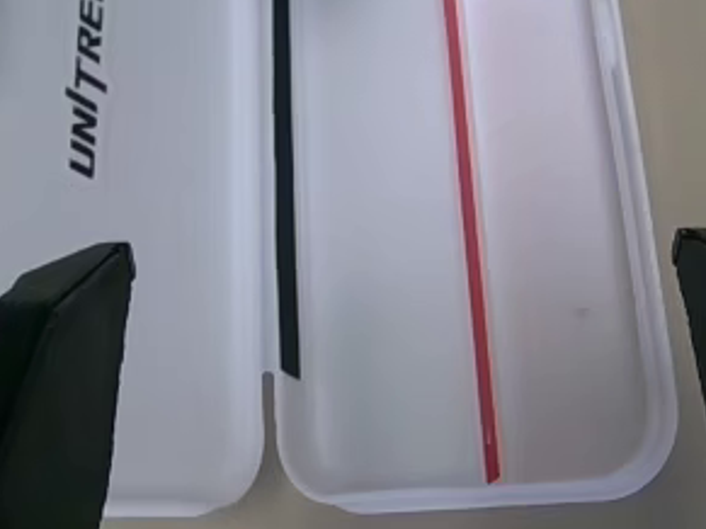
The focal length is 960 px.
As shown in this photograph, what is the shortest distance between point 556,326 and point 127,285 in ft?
0.364

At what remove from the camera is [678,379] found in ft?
0.640

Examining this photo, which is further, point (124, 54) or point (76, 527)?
point (124, 54)

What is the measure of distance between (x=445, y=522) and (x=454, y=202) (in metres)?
0.071

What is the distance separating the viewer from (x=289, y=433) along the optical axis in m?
0.216

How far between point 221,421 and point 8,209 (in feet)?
0.210

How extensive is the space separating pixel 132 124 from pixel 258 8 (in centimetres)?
5.4

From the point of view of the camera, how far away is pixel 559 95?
0.219 meters

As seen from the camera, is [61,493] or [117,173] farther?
[117,173]

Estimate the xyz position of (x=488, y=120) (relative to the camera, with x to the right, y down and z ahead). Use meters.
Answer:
(0.032, -0.034, 0.224)

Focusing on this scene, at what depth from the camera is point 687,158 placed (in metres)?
0.206

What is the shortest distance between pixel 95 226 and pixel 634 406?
0.118 metres

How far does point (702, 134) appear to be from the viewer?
0.207 meters

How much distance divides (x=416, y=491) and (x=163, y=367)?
59 millimetres

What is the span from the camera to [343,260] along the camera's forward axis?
0.228m

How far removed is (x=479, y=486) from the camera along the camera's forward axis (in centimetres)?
20.1

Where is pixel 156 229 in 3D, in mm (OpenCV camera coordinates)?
(-44, -8, 214)

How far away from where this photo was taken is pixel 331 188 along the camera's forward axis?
23.5cm

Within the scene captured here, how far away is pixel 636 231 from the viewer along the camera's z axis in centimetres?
20.4

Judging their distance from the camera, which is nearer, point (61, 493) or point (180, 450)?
point (61, 493)

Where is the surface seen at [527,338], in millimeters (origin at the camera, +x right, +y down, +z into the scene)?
(37, 16, 207)
